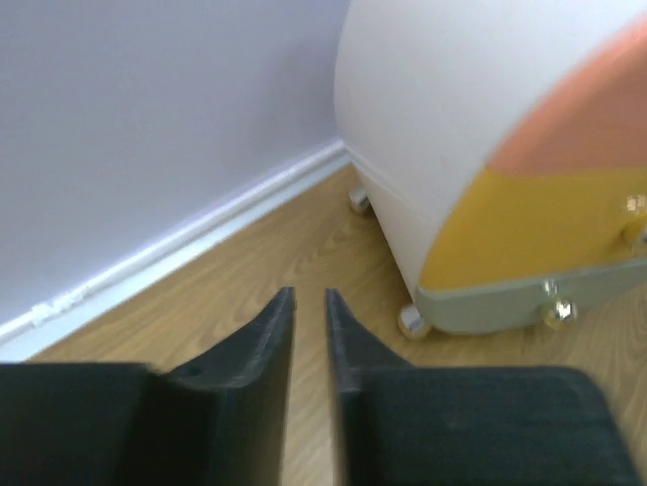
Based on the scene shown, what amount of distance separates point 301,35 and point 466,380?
1.049 feet

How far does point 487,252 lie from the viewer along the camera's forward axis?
0.194 m

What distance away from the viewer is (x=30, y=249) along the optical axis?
241 millimetres

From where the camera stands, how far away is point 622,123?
0.139 m

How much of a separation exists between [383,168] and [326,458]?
0.591ft

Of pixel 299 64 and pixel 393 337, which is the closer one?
pixel 393 337

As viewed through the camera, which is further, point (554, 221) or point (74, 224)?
point (74, 224)

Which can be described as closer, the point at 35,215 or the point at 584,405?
the point at 584,405

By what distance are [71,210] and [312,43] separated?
21.5cm

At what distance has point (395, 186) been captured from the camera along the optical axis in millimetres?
234

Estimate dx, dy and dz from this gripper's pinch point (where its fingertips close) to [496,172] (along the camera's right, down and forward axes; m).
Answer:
(0.076, -0.049, 0.012)

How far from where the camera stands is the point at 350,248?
33.9cm

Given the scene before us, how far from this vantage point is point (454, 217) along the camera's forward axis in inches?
7.24

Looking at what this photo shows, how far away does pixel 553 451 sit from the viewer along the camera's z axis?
0.097 ft

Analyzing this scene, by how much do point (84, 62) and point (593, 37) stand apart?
225 millimetres

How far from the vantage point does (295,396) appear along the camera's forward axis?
0.257 meters

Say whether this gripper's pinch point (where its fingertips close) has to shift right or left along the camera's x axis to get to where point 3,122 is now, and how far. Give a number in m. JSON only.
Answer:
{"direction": "left", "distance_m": 0.149}

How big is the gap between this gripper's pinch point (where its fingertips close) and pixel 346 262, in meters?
0.182

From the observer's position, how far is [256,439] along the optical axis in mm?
72

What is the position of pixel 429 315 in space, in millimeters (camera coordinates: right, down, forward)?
(63, 41, 243)

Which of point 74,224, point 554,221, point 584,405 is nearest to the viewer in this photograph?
point 584,405

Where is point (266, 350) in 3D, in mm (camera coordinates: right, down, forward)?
(-13, 23, 88)

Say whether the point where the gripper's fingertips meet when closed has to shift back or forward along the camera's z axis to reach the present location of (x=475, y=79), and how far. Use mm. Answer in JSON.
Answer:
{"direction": "forward", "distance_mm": 20}

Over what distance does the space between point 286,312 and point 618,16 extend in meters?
0.145

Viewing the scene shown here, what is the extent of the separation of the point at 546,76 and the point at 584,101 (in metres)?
0.017

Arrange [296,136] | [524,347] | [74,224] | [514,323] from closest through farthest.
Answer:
[74,224] < [514,323] < [524,347] < [296,136]

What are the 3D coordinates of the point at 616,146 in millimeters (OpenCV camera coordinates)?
(110, -38, 148)
